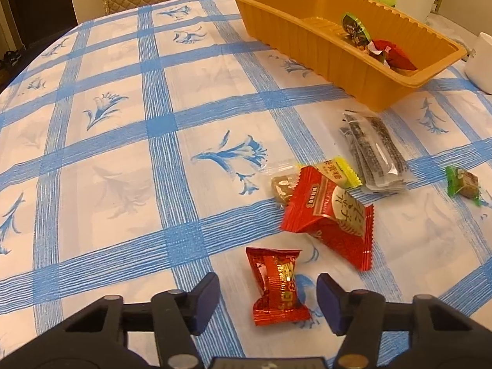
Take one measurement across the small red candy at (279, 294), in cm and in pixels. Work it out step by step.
Actual size ~ 4.5 cm
Edges: (275, 249), (282, 322)
Apparent size = sqrt((282 - 275)**2 + (322 - 249)**2) = 73 px
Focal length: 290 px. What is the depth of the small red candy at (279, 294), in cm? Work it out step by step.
Depth = focal length * actual size / apparent size = 290 * 4.5 / 73 = 17.9 cm
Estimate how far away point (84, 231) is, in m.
0.188
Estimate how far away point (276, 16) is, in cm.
27.3
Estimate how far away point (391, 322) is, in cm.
8.6
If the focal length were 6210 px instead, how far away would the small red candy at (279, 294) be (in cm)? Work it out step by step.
Depth = focal length * actual size / apparent size = 6210 * 4.5 / 73 = 382.8 cm
